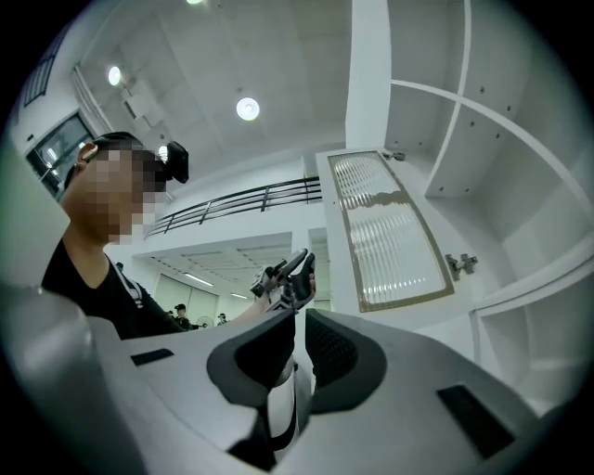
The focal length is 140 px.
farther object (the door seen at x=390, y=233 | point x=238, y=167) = Point x=238, y=167.
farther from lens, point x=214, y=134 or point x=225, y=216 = Point x=214, y=134.
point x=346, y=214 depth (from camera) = 0.36 m.
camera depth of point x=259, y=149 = 3.94 m.
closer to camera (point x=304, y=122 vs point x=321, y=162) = Point x=321, y=162.
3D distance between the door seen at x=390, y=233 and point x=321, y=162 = 0.39 m.
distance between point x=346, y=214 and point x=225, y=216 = 3.13 m.
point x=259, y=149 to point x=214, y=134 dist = 1.62 m.
